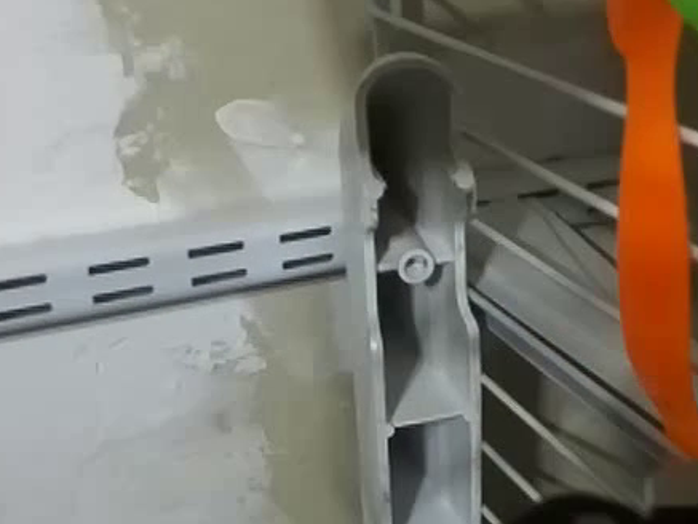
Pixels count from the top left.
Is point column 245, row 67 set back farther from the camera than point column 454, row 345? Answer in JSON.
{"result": true}
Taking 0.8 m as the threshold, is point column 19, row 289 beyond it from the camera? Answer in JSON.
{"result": false}
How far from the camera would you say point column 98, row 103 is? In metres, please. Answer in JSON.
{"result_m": 0.406}
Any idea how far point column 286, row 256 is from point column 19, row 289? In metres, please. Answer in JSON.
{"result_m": 0.086}
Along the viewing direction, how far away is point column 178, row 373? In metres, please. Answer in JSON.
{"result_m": 0.438}
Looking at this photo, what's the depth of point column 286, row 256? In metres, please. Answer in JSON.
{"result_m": 0.433}
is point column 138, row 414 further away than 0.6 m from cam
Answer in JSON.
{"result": false}
